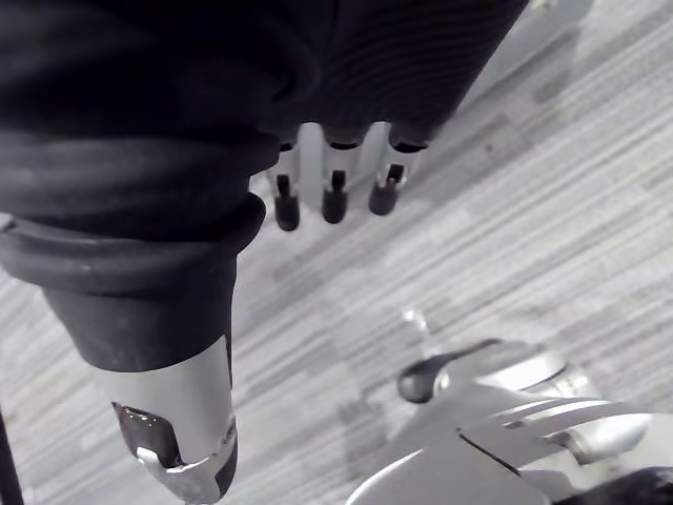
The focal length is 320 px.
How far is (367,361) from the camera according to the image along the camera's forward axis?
0.566m

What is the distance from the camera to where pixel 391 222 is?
58.4cm

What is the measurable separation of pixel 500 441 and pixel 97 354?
0.199 meters

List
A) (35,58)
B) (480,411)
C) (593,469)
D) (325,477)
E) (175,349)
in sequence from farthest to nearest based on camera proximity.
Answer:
(325,477), (480,411), (593,469), (175,349), (35,58)

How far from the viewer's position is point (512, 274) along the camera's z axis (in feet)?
1.642

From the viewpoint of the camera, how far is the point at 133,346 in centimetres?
6.5

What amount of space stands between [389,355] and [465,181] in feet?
1.074

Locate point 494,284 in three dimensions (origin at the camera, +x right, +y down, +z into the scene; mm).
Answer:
(267, 37, 508)

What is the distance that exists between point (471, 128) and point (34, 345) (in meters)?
1.277

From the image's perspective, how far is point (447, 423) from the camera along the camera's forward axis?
222 millimetres

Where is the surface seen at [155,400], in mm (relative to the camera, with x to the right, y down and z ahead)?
(-40, 32, 72)

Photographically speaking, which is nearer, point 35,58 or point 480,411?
point 35,58

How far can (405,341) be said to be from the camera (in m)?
0.546

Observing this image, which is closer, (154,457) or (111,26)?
(111,26)

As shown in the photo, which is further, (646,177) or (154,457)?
(646,177)

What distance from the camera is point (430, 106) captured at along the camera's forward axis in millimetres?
76

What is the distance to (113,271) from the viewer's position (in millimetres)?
54

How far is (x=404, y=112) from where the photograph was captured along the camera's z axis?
3.02 inches

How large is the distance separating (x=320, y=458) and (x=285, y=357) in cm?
19.1

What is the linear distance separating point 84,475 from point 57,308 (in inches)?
41.17

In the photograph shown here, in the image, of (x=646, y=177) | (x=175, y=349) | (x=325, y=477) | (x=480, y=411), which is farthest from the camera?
(x=325, y=477)

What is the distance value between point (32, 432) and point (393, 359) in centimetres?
106.0

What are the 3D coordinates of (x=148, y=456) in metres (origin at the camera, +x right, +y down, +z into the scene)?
(-0.046, 0.051, 0.081)
